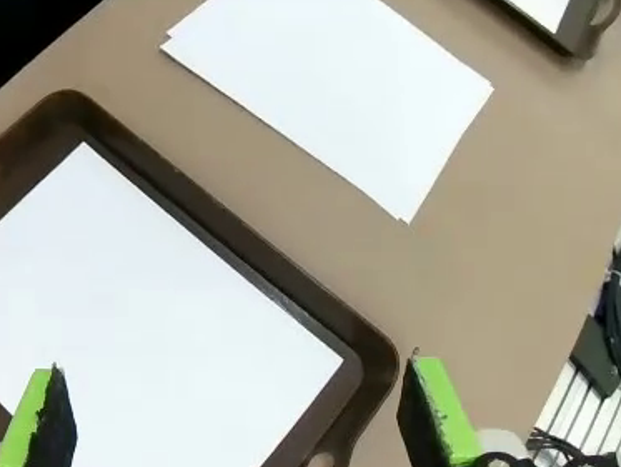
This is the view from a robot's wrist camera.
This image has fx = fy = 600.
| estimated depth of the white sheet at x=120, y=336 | 46.2 cm |
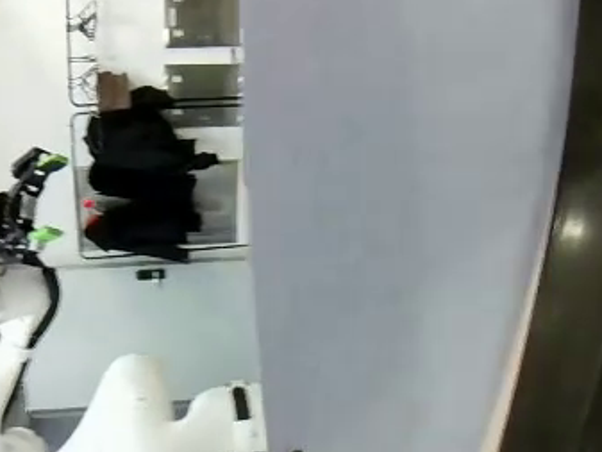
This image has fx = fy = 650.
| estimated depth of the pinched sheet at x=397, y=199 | 14.3 cm |
